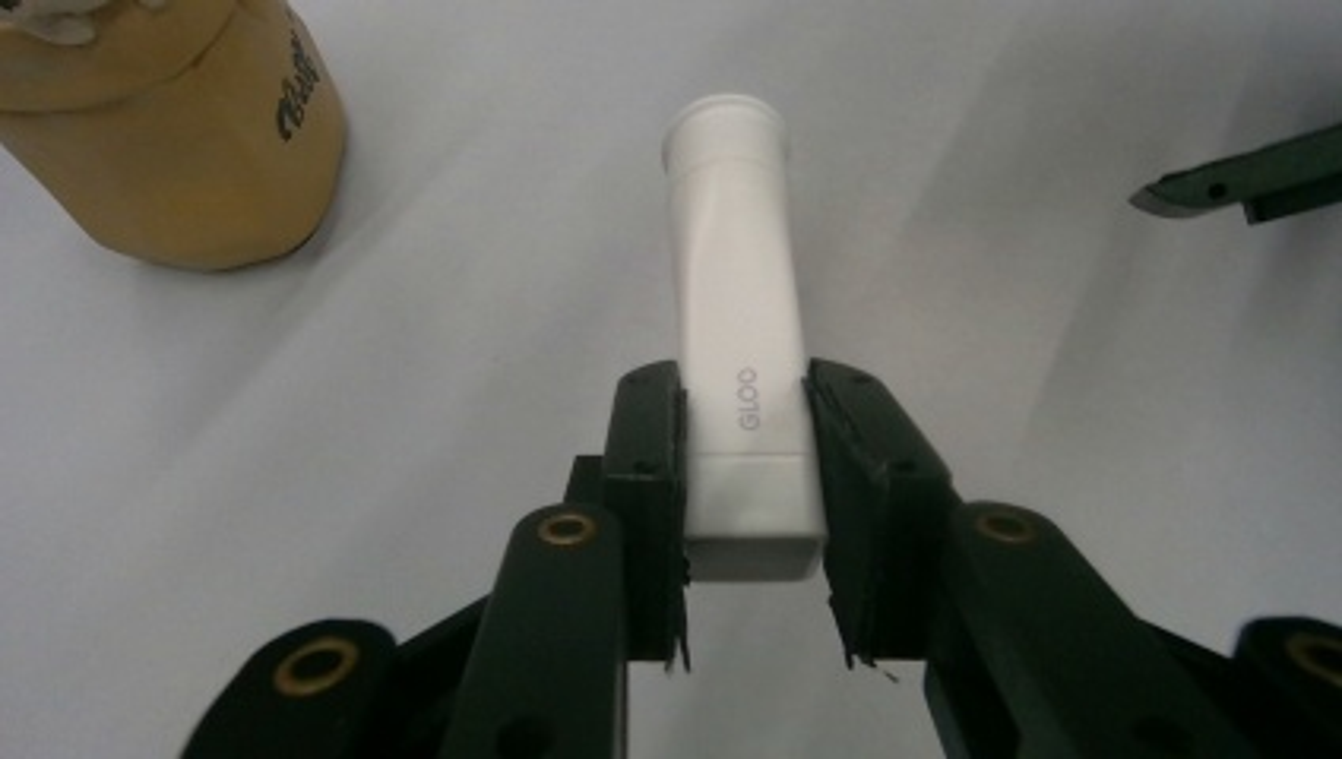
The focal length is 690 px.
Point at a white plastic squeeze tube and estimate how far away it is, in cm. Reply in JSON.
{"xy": [735, 365], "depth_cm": 9.0}
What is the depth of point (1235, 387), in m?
0.183
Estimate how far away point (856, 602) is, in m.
0.077
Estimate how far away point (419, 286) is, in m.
0.199
